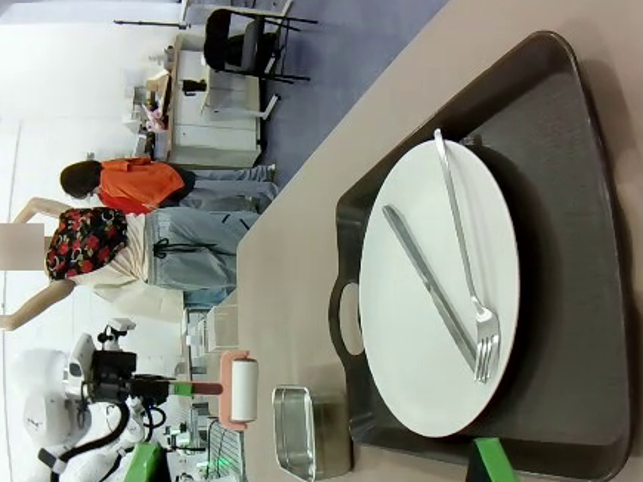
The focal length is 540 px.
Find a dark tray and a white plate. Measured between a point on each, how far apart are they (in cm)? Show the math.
Dark tray: pixel (559, 413), depth ≈ 34.0 cm
White plate: pixel (424, 383), depth ≈ 47.4 cm
Gap across the image ≈ 7.2 cm
Depth gap = 47.4 - 34.0 = 13.4 cm
Total distance = sqrt(gap across the image^2 + depth gap^2) = sqrt(7.2^2 + 13.4^2) = 15.2 cm
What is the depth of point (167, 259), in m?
1.859
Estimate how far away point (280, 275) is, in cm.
96.1
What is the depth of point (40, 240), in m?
1.764
